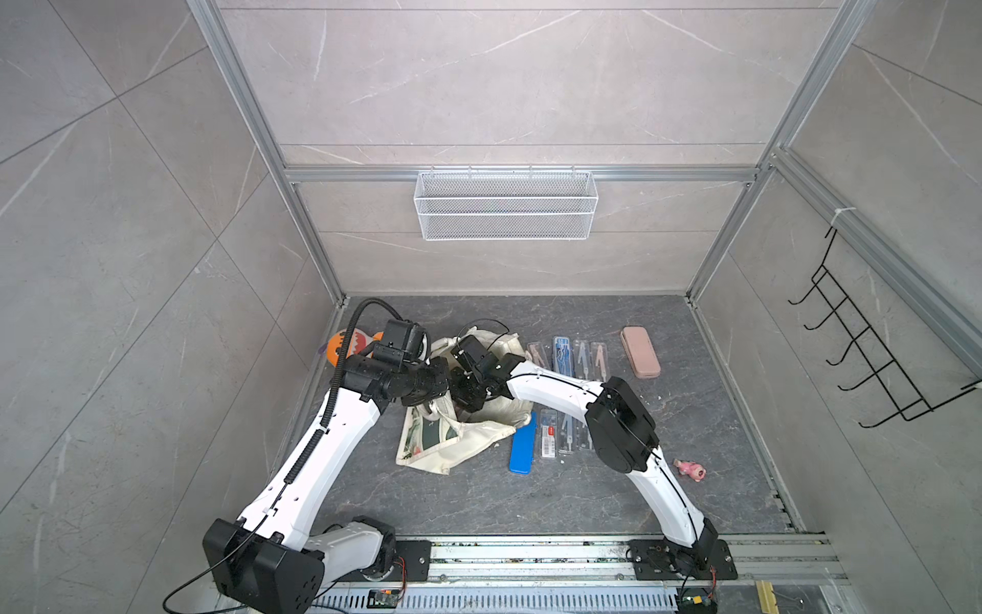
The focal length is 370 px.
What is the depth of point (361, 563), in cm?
60.4
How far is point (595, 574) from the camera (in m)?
0.743
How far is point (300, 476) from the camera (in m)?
0.425
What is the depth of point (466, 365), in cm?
77.7
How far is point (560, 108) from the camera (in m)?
0.830
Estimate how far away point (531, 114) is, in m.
0.839
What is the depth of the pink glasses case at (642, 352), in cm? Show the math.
Actual size ≈ 16.5 cm
Edges: (632, 326), (651, 378)
Size in pixels = √((651 − 632)² + (378 − 326)²) = 55 px
Distance = focal length × actual size ÷ size in pixels = 370 × 16.5 ÷ 55 = 111.0 cm
